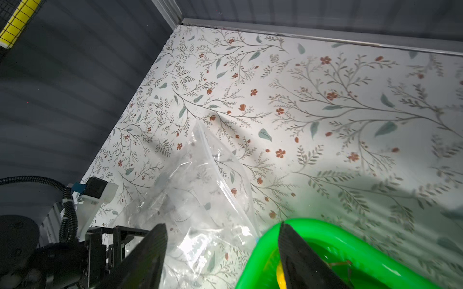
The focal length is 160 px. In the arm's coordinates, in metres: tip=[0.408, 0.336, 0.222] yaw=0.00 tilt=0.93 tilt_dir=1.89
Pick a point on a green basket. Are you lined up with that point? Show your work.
Green basket: at (378, 272)
Spot straight below the gripper: (270, 220)
Error right in the image ≈ 0.101 m
Error up in the image ≈ -0.035 m
Image right, in the arm's axes = (cos(yaw), sin(yaw)) = (cos(0.00), sin(0.00)) = (1.000, 0.000)
Image up, in the arm's axes = (-sin(yaw), cos(yaw)) = (0.000, 1.000)
Move = error right * image right + error up * image up = 0.101 * (1.000, 0.000) + (-0.035) * (0.000, 1.000) = (0.101, -0.035) m
Goal = tip + move = (0.408, 0.336) + (0.101, -0.035) = (0.509, 0.301) m
Distance to move = sqrt(0.101^2 + (-0.035)^2) = 0.107 m
Lined up (within 0.02 m)? 0.107 >= 0.02, so no
